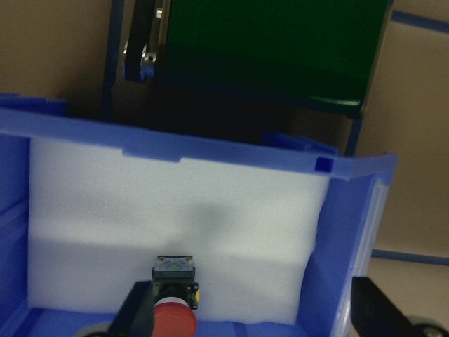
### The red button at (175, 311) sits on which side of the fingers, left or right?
left

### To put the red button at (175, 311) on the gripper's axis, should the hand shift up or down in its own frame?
down

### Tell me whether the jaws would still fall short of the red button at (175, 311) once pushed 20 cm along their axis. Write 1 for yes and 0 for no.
0

